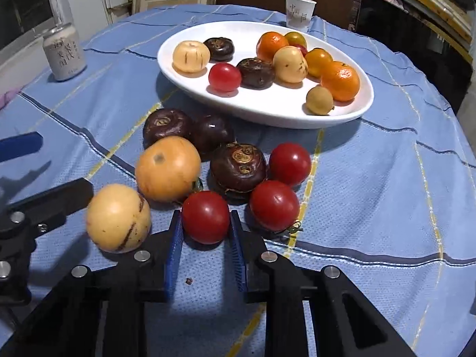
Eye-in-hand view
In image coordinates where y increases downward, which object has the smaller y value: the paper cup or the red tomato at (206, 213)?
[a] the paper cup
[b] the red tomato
[a]
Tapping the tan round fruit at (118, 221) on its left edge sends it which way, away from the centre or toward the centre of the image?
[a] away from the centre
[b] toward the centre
[b]
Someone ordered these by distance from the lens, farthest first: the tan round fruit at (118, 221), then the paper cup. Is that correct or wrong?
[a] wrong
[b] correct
[a]
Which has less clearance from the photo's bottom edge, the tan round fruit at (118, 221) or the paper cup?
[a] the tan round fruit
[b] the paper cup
[a]
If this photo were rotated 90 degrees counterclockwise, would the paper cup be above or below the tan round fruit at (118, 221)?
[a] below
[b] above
[b]
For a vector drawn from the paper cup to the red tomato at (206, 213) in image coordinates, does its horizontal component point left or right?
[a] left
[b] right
[a]
